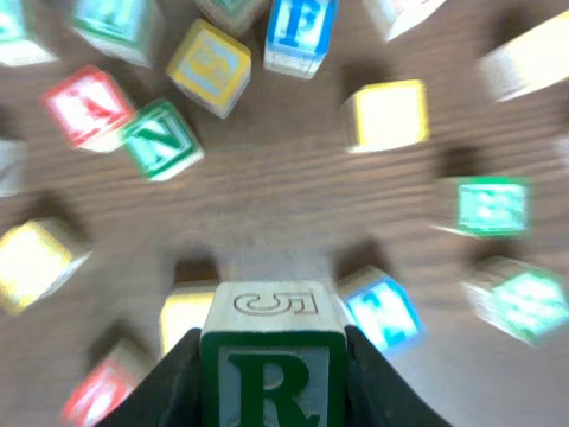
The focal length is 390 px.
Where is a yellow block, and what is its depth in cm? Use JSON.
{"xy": [390, 119], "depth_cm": 19.6}
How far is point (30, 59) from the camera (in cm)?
20.6
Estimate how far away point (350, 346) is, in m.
0.079
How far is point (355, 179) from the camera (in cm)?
22.7
